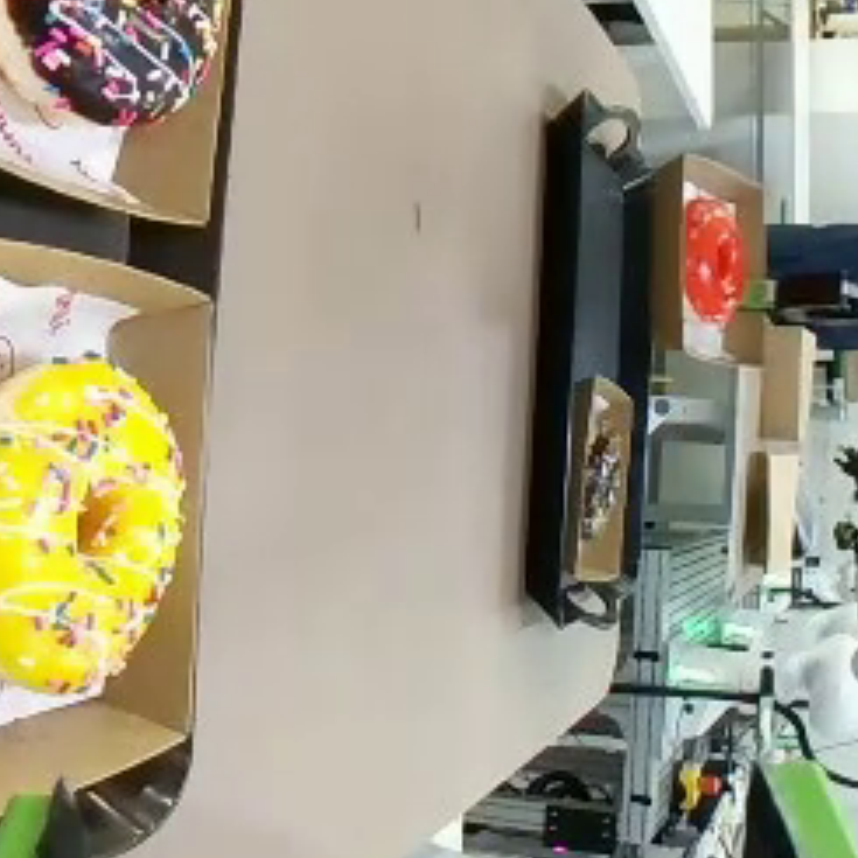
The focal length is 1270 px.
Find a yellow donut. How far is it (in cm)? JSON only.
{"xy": [61, 481], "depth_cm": 32.3}
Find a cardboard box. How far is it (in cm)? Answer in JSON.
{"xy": [737, 341], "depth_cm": 92.0}
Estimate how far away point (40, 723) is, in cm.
35.5
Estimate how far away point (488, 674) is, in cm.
80.2
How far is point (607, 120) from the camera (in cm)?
101.6
